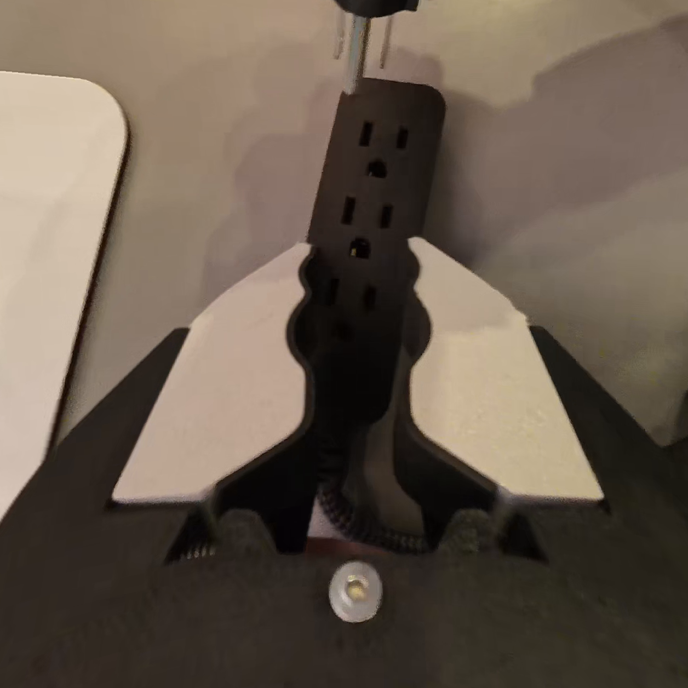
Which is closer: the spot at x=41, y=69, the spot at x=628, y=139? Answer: spot at x=628, y=139
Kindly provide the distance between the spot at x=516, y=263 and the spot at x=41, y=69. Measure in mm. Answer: 221
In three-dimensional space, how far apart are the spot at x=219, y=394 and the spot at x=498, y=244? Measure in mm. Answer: 123
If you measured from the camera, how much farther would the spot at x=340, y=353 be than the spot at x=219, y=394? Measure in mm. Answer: 62
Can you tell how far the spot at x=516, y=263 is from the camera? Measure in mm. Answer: 160
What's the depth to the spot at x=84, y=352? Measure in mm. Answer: 180
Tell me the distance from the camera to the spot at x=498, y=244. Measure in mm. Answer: 161
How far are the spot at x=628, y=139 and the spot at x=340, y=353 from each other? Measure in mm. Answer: 137
